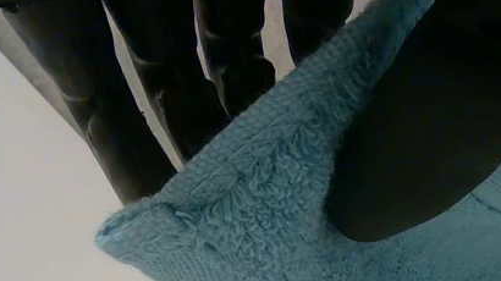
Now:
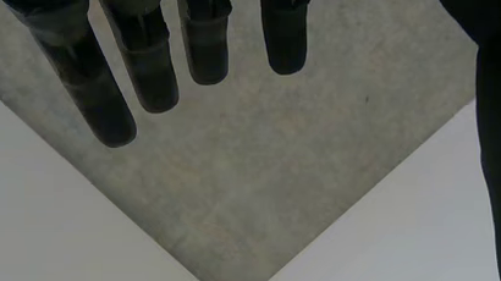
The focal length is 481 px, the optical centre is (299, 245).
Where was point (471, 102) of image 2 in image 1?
out of view
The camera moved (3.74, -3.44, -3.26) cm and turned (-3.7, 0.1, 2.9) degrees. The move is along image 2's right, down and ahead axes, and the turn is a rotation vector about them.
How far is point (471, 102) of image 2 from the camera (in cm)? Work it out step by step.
In image 1: out of view, so can't triangulate
Depth ≈ 66.0 cm
